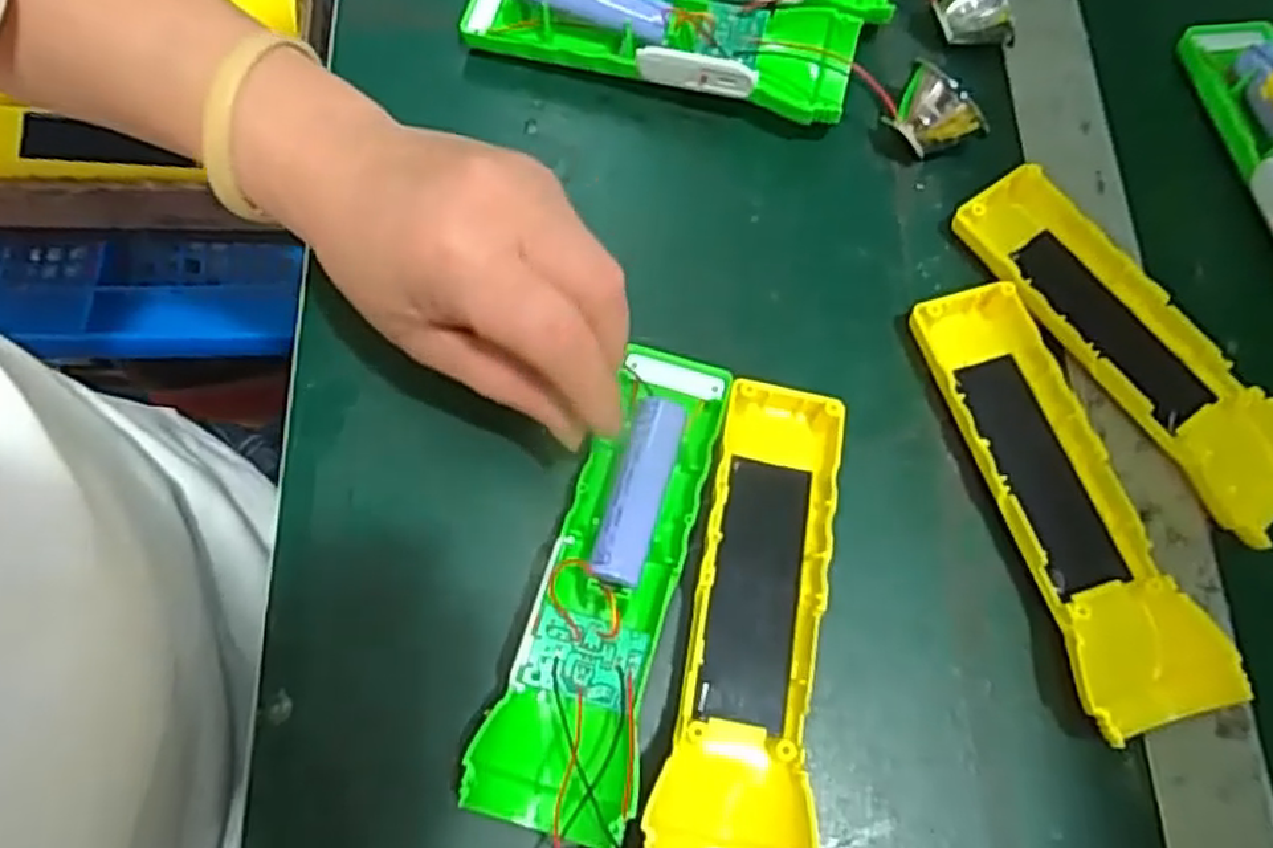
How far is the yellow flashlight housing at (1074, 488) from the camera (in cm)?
33.3
